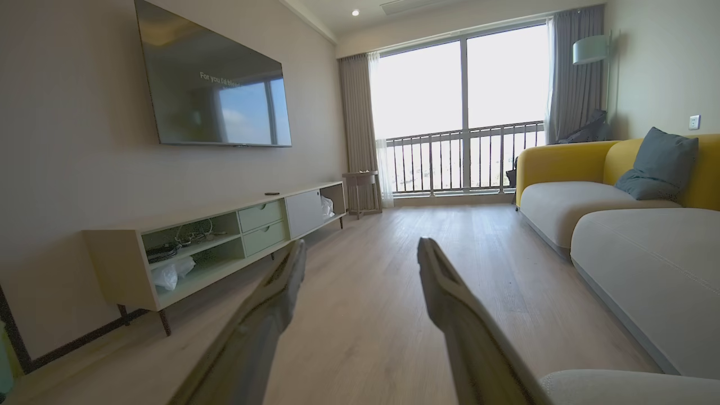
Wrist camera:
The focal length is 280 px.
(1) When you look at this picture and think about how far things are from the camera, which would you say is nearer, the spot at (156, 256) or the spot at (178, 155)?
Solution: The spot at (156, 256) is nearer the lens.
(2) Depth to the spot at (610, 292), please. Use m.
Solution: Estimated at 0.96m.
(3) The spot at (557, 85) vs the spot at (650, 181): is the first one farther from the camera? (yes/no)
Solution: Yes.
(4) distance camera the spot at (413, 359)
Use m.
Solution: I'd say 0.95m.
(5) Give the depth of the spot at (116, 162) relative to the camera. Use m.
Solution: Around 1.30m.
